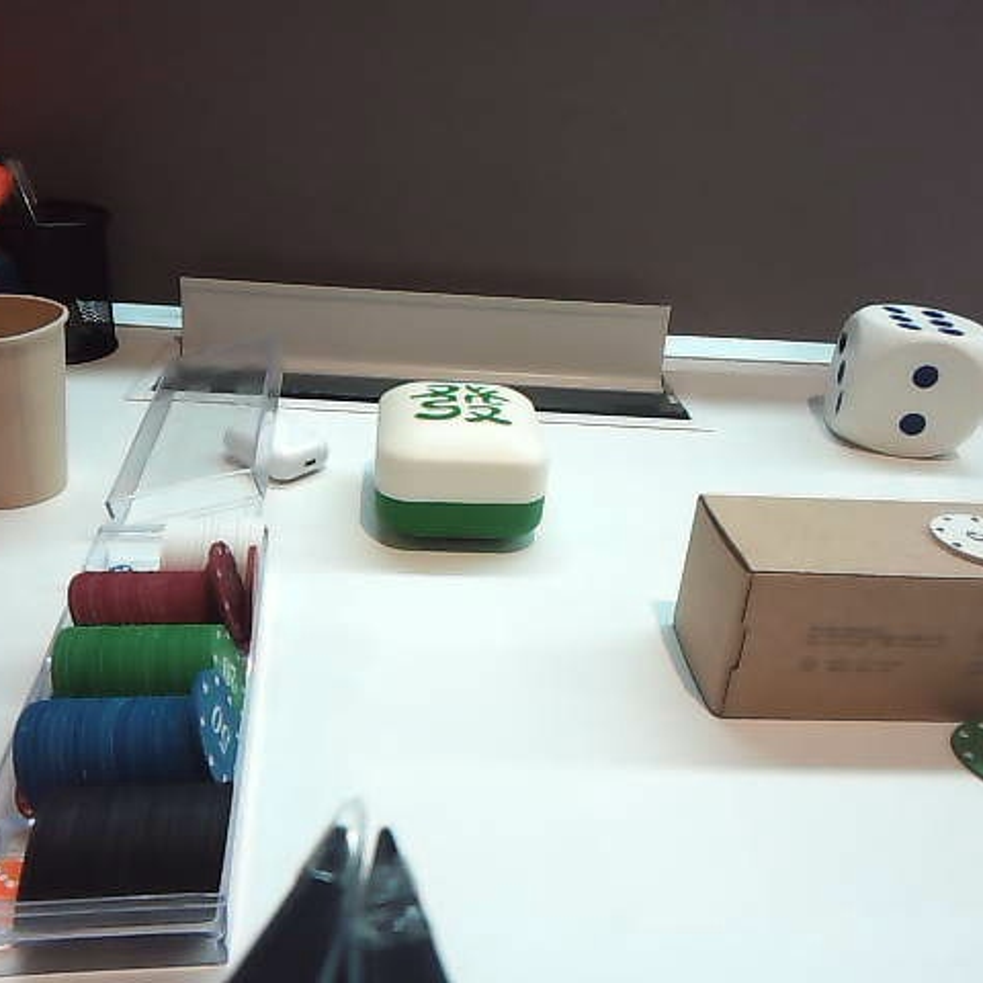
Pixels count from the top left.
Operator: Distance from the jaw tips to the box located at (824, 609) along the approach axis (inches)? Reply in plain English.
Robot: In the gripper's forward direction, the gap from the tips to the box located at (824, 609) measures 8.6 inches.
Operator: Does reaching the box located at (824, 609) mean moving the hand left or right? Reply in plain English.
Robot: The side of the gripper that the box located at (824, 609) is on is the right.
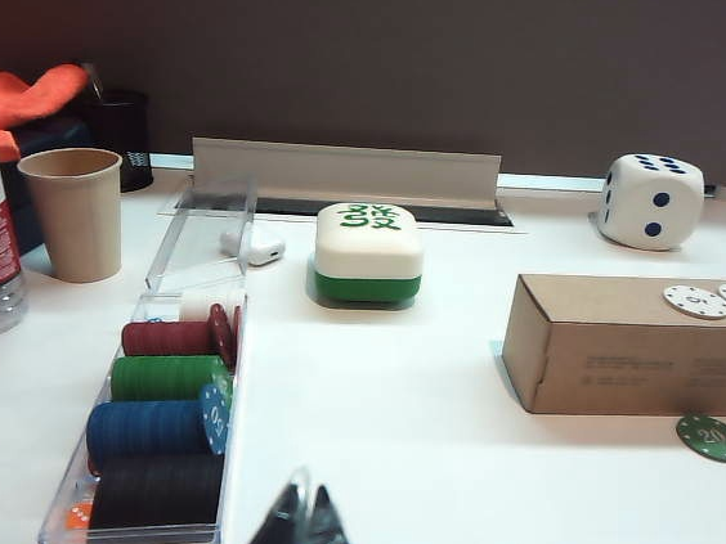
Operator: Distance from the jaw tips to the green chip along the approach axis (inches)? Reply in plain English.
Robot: In the gripper's forward direction, the gap from the tips to the green chip measures 8.0 inches.
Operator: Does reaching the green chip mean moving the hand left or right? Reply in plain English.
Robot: The side of the gripper that the green chip is on is the right.
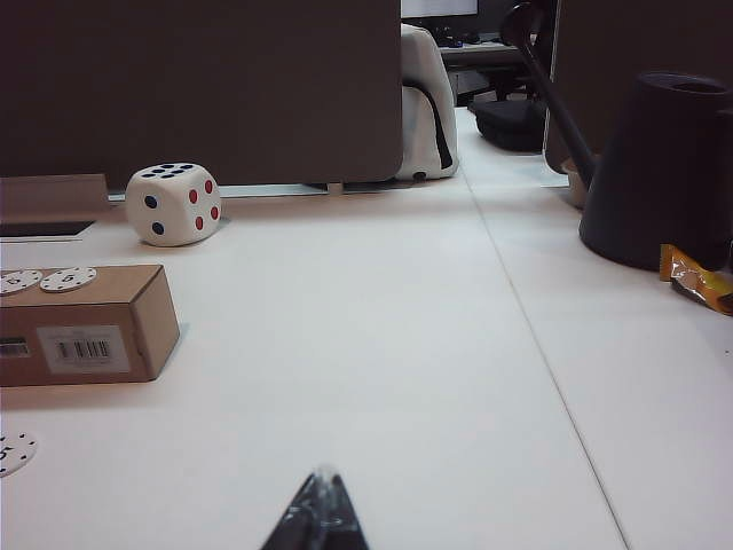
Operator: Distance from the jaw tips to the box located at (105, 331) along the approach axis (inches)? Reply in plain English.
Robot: In the gripper's forward direction, the gap from the tips to the box located at (105, 331) measures 9.0 inches.
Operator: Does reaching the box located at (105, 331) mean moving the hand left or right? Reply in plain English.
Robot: The side of the gripper that the box located at (105, 331) is on is the left.
